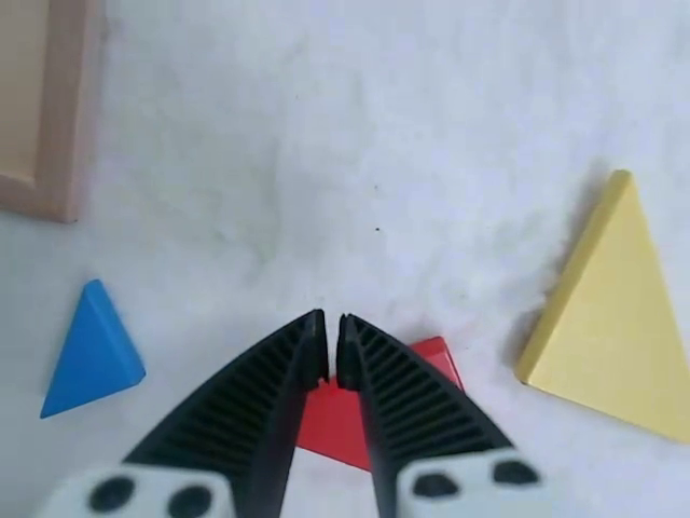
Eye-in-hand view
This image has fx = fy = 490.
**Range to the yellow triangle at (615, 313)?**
5.7 inches

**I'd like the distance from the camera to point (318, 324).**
4.9 inches

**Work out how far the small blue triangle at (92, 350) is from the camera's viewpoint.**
6.0 inches

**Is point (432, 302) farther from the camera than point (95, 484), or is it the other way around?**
Point (432, 302)

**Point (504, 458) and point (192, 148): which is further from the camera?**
Point (192, 148)

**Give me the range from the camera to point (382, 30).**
5.3 inches

